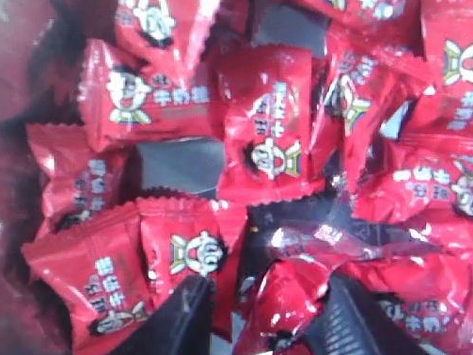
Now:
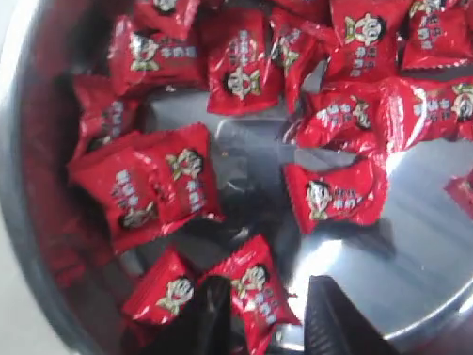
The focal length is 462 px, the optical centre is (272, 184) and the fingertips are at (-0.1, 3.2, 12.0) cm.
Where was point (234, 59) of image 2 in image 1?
[263, 127]
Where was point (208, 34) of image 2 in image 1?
[226, 77]
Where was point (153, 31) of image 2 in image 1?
[144, 63]
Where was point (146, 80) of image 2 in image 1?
[133, 136]
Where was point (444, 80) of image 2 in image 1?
out of view
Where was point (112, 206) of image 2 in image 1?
[84, 306]
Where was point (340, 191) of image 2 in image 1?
[419, 307]
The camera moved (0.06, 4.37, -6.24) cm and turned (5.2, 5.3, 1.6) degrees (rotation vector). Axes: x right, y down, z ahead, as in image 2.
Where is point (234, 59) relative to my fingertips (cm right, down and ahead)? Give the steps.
Same point in image 1: (263, 127)
Lens distortion: small
Without the rotation = (263, 127) rotated by (-5.2, -5.3, -1.6) degrees = (219, 170)
Shift in y = 170 - 59 = 111 px
Pixels from centre = 170 - 184 = -14 px
Depth = (focal length * move down - pixels from centre * move ahead) / shift = (462 * 4.37 - (-14) * (-6.24)) / 111 = (2018.94 - 87.36) / 111 = 1931.58 / 111 = 17.4 cm
Right of the camera = (x - centre x) * depth / focal length = (234 - 272) * 17.4 / 462 = -1.4 cm
Down from the camera = (y - centre y) * depth / focal length = (59 - 184) * 17.4 / 462 = -4.7 cm
Offset = (right, down, depth) - fingertips = (-1.4, -4.7, 17.4) - (-0.1, 3.2, 12.0) = (-1.3, -7.9, 5.4) cm
Between the fingers? no
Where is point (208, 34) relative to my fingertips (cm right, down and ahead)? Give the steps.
Same point in image 1: (226, 77)
Lens distortion: small
Without the rotation = (226, 77) rotated by (-5.2, -5.3, -1.6) degrees = (181, 121)
Shift in y = 121 - 34 = 87 px
Pixels from centre = 121 - 184 = -63 px
Depth = (focal length * move down - pixels from centre * move ahead) / shift = (462 * 4.37 - (-63) * (-6.24)) / 87 = (2018.94 - 393.12) / 87 = 1625.82 / 87 = 18.7 cm
Right of the camera = (x - centre x) * depth / focal length = (208 - 272) * 18.7 / 462 = -2.6 cm
Down from the camera = (y - centre y) * depth / focal length = (34 - 184) * 18.7 / 462 = -6.1 cm
Offset = (right, down, depth) - fingertips = (-2.6, -6.1, 18.7) - (-0.1, 3.2, 12.0) = (-2.5, -9.3, 6.7) cm
Between the fingers? no
